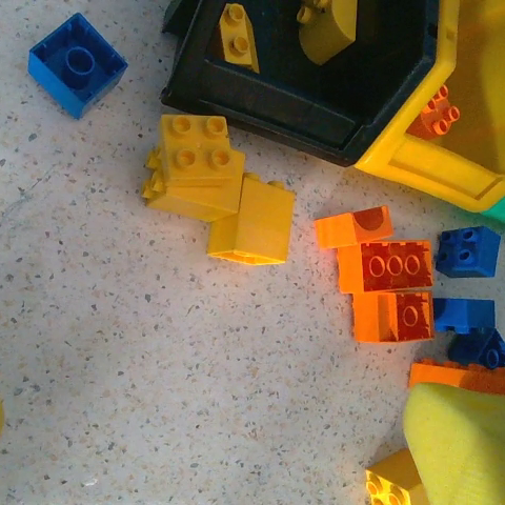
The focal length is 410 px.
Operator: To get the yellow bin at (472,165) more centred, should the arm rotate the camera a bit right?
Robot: yes
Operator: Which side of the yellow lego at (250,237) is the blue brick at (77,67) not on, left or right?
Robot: right
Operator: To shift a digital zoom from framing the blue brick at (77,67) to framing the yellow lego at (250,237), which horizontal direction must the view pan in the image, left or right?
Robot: right
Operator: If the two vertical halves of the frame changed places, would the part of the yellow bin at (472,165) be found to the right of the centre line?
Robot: no
